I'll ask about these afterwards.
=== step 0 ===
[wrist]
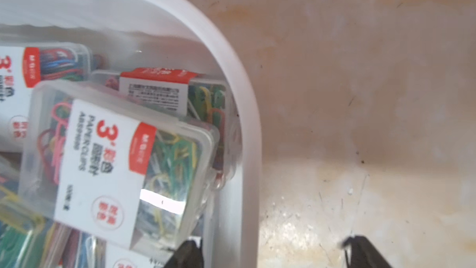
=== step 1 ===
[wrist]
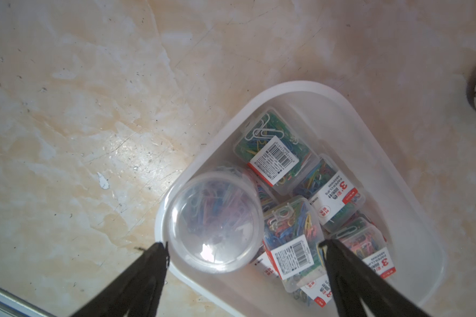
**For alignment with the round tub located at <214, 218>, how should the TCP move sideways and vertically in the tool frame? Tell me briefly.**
Correction is 19 mm to the left and 4 mm up.

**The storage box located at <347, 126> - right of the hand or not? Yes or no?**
Yes.

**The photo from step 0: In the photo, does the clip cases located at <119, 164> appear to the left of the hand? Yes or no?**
Yes.

